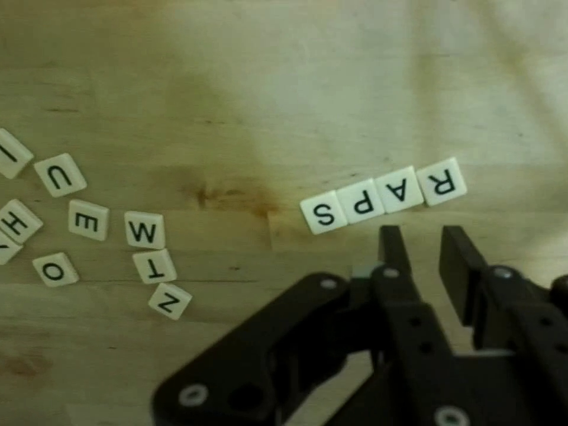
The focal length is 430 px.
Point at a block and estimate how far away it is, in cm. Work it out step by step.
Pixel: (58, 170)
Edges: (50, 158), (71, 193)
Apparent size = √((71 − 50)² + (193 − 158)²) = 41 px
True size ≈ 1.9 cm
Distance from the camera = focal length × true size / apparent size = 430 × 1.9 / 41 = 19.9 cm
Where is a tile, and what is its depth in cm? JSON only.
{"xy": [16, 219], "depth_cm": 22.5}
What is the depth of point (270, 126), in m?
0.198
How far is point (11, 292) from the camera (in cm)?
25.2
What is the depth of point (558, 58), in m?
0.176
